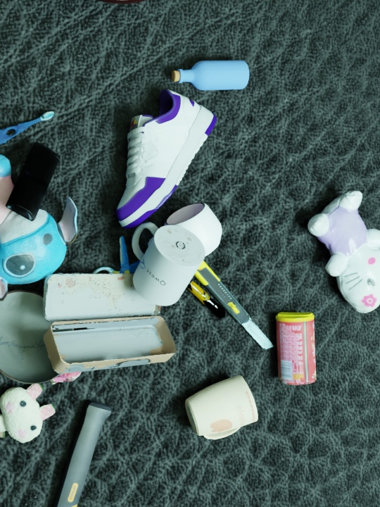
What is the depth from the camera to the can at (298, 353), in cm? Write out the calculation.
Opposite edges: (294, 312), (297, 385)
Actual span across the line of sight ≈ 13.1 cm
Span in pixels = √((297 − 294)² + (385 − 312)²) = 73 px
Focal length ≈ 650 px
Distance from the camera = focal length × actual span / span in pixels = 650 × 13.1 / 73 = 116.6 cm
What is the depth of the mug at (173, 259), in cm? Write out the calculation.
Opposite edges: (169, 225), (169, 306)
Actual span across the line of sight ≈ 12.6 cm
Span in pixels = 306 − 225 = 81 px
Distance from the camera = focal length × actual span / span in pixels = 650 × 12.6 / 81 = 101.1 cm
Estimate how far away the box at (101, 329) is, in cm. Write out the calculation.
Opposite edges: (43, 340), (173, 340)
Actual span across the line of sight ≈ 20.2 cm
Span in pixels = 173 − 43 = 130 px
Distance from the camera = focal length × actual span / span in pixels = 650 × 20.2 / 130 = 101.0 cm
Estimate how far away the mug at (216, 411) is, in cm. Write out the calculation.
Opposite edges: (191, 424), (252, 394)
Actual span across the line of sight ≈ 11.6 cm
Span in pixels = √((252 − 191)² + (424 − 394)²) = 68 px
Distance from the camera = focal length × actual span / span in pixels = 650 × 11.6 / 68 = 110.9 cm
